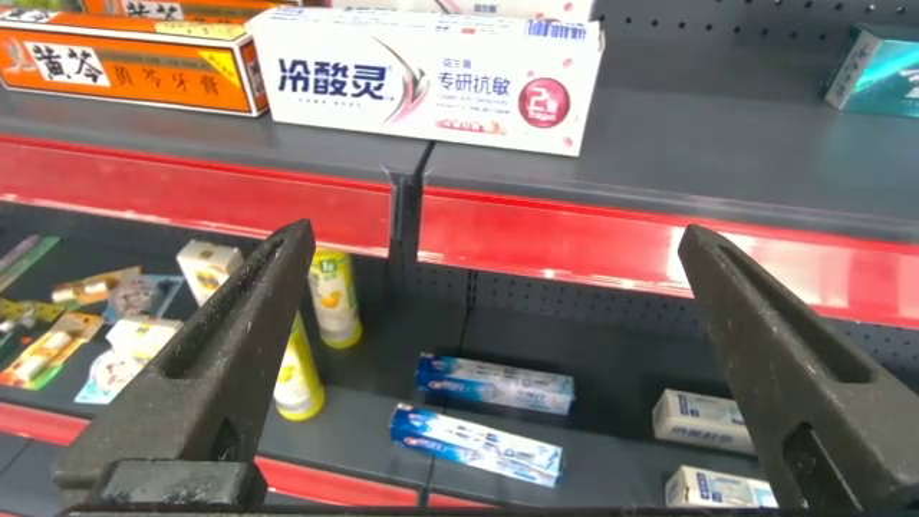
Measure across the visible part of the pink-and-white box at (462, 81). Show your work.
Real size ≈ 19.7 cm
Endpoints: (260, 68), (592, 90)
Size in pixels = √((592 - 260)² + (90 - 68)²) = 333 px
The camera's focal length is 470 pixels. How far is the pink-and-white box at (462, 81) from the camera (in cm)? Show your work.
Distance = focal length × real size / size in pixels = 470 × 19.7 / 333 = 27.8 cm
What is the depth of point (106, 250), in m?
0.86
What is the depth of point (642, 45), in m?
0.43
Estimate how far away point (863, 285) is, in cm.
23.5
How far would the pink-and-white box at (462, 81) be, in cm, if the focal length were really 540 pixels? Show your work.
Distance = focal length × real size / size in pixels = 540 × 19.7 / 333 = 31.9 cm
